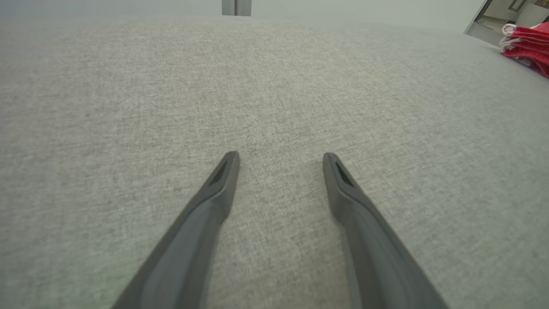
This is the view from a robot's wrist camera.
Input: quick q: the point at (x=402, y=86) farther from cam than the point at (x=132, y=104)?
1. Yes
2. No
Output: 1
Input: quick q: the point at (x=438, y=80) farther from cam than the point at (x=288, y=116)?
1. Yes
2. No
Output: 1
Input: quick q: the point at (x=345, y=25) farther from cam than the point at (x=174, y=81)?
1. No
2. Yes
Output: 2
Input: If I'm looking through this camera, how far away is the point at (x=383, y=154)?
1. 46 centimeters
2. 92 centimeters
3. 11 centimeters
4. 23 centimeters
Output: 3
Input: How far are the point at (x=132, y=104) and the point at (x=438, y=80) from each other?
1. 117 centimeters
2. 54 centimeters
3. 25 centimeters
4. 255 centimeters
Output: 3
